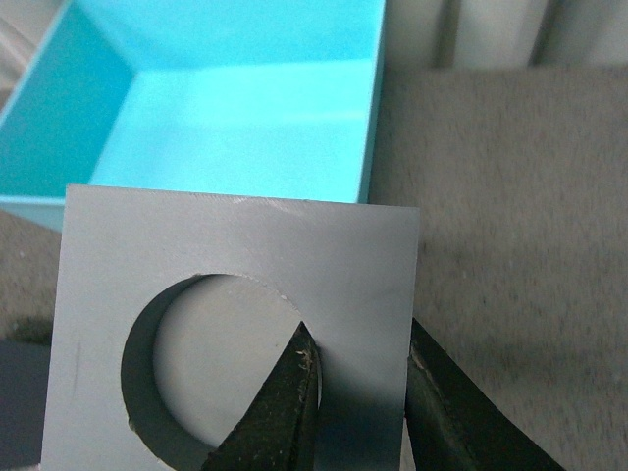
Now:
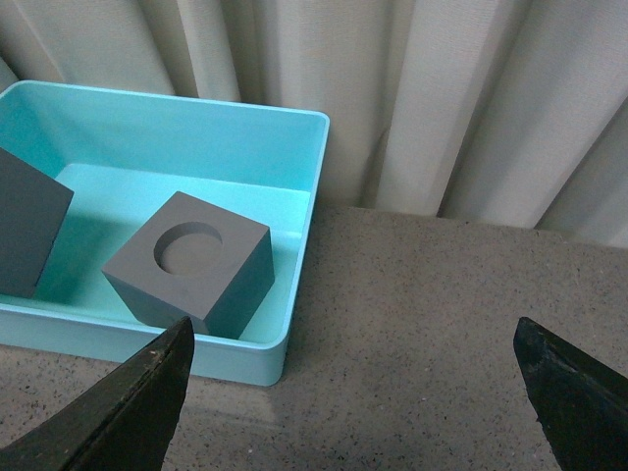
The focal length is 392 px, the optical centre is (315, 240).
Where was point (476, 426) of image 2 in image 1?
[569, 288]
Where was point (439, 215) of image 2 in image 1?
[532, 62]
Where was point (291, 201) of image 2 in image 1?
[357, 75]
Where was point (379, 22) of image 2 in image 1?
out of view
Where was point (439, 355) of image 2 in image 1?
[528, 220]
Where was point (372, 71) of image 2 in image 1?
out of view
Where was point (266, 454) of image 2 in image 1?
hidden
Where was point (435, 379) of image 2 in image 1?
[523, 244]
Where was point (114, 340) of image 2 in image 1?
hidden
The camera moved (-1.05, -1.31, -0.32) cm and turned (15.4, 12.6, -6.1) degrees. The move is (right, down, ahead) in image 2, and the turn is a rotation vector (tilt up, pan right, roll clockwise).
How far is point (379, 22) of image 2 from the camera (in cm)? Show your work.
In image 1: out of view, so can't triangulate
Depth ≈ 32.4 cm
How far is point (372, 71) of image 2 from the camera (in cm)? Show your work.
In image 1: out of view, so can't triangulate
Depth ≈ 35.5 cm
